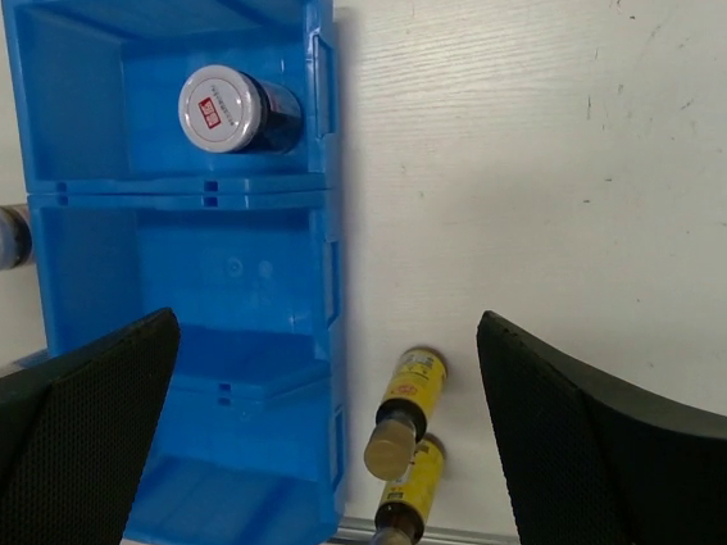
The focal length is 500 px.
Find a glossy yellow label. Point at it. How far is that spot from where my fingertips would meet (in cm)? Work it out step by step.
Where the fingertips would meet: pixel (326, 320), depth ≈ 14.9 cm
Glossy yellow label: pixel (417, 381), depth ≈ 37.4 cm
Forward = object depth − fingertip depth = 37.4 − 14.9 = 22.5 cm
Right of the fingertips ≈ 5.8 cm
Down from the fingertips ≈ 7.1 cm
Straight-line distance = √(forward² + right² + down²) = √(22.5² + 5.8² + 7.1²) = 24.3 cm
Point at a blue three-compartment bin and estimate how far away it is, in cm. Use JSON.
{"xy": [149, 223], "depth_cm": 50.2}
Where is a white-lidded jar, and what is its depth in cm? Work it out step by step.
Pixel: (232, 112)
Edge pixels: (240, 72), (240, 151)
Span in pixels = 151 − 72 = 79 px
True span ≈ 5.4 cm
Distance from the camera = focal length × true span ÷ span in pixels = 500 × 5.4 ÷ 79 = 34.2 cm
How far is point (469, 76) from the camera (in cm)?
39.2
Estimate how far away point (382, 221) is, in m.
0.434
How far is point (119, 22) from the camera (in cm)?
41.6
